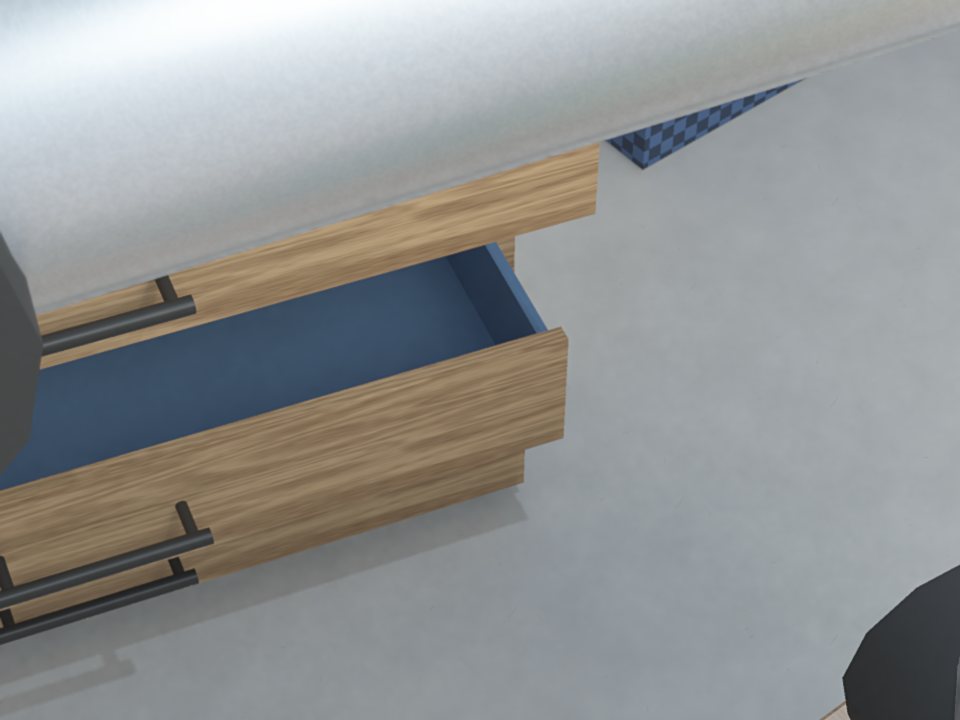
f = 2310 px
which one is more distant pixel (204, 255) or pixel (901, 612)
pixel (901, 612)
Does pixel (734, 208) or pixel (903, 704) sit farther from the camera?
pixel (734, 208)
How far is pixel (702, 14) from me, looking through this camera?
37.4 cm
